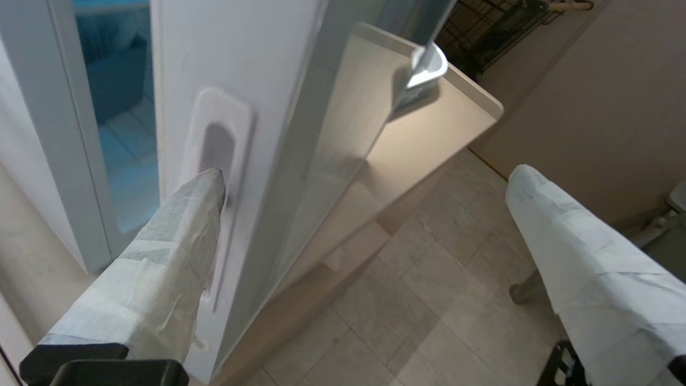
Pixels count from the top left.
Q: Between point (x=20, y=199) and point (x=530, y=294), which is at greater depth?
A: Point (x=530, y=294)
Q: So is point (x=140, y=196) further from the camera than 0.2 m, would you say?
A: Yes
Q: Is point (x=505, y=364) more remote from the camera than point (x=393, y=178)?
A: Yes
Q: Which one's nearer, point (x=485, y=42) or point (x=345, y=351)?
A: Point (x=345, y=351)
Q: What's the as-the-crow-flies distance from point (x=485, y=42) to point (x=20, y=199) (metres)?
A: About 1.92 m
